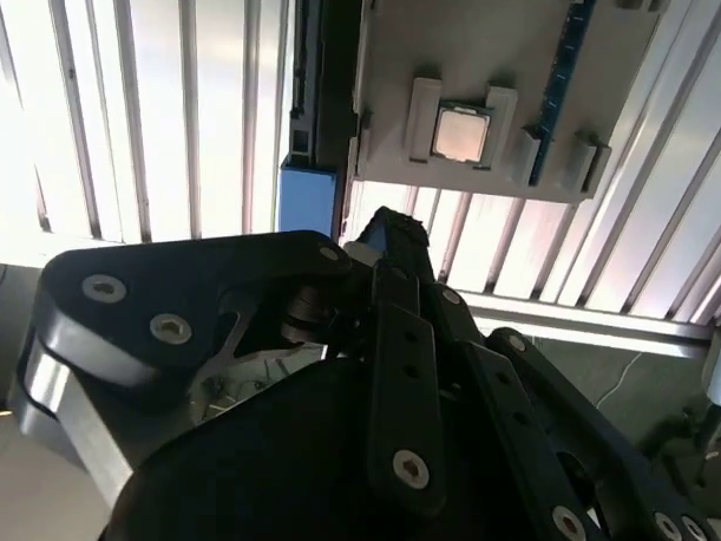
Depth to the spot at pixel [37, 86], please.
A) 3.4 centimetres
B) 7.1 centimetres
C) 31.4 centimetres
D) 14.9 centimetres
Answer: C) 31.4 centimetres
Verify: the spot at pixel [34, 39] has smaller depth from the camera than the spot at pixel [369, 380].
A) No
B) Yes
Answer: A) No
Is the spot at pixel [377, 62] more than 50 centimetres from where the picture was taken?
A) No
B) Yes
Answer: A) No
Distance, the spot at pixel [44, 151] to the spot at pixel [607, 194]?
A) 136.0 centimetres
B) 41.2 centimetres
C) 74.8 centimetres
D) 247.3 centimetres
Answer: B) 41.2 centimetres
